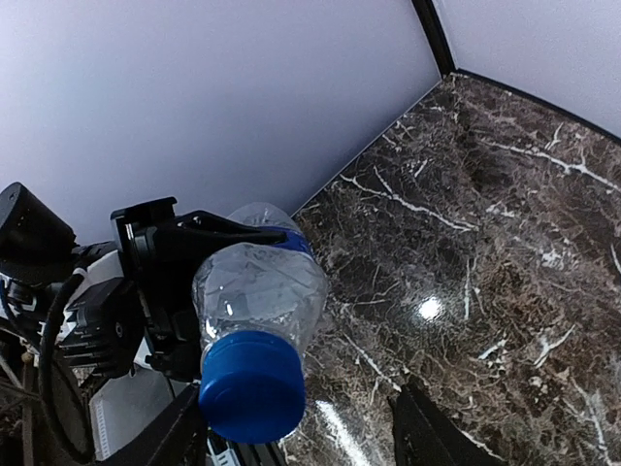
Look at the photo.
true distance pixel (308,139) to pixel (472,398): 51 centimeters
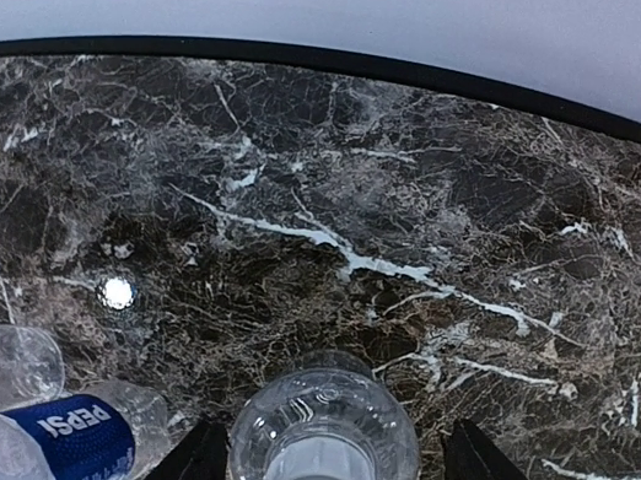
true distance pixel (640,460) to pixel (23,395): 51 centimeters
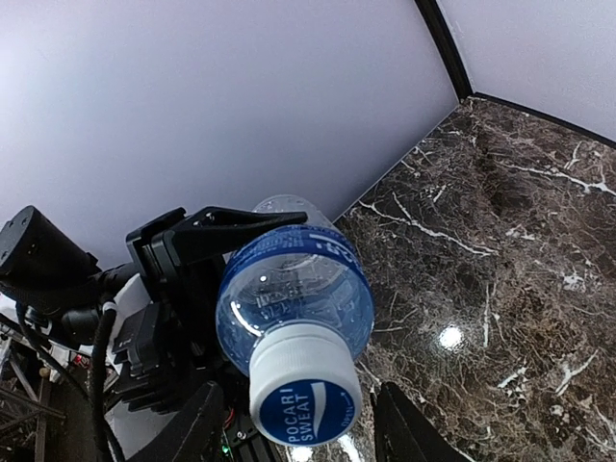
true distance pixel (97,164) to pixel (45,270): 37 centimeters
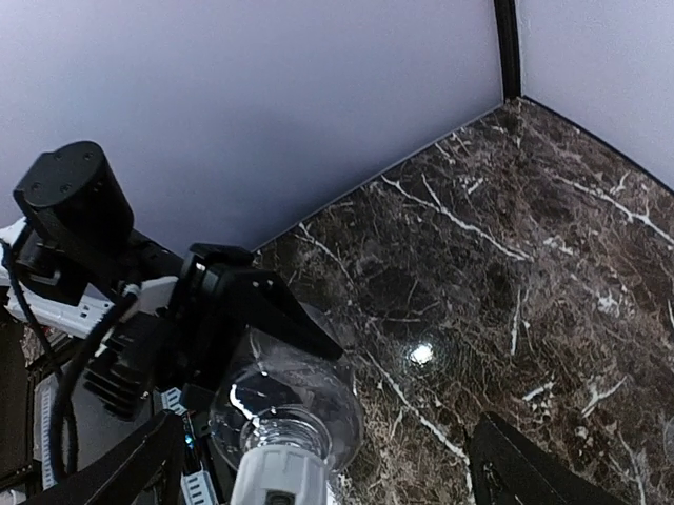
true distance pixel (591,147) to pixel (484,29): 29 centimeters
